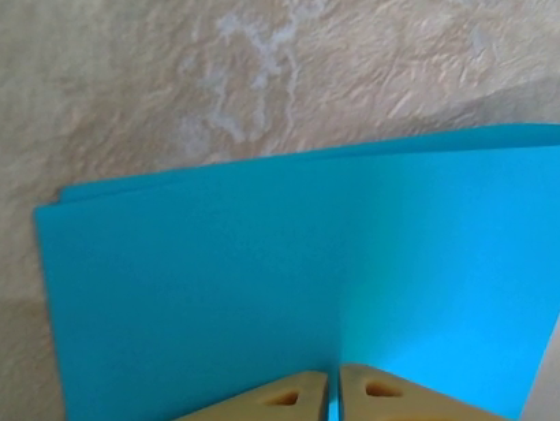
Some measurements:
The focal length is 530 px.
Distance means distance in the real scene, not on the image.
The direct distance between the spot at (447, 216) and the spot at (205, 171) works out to 4.4 centimetres.
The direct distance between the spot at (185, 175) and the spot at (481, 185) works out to 5.2 centimetres.
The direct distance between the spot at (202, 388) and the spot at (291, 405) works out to 1.3 centimetres.
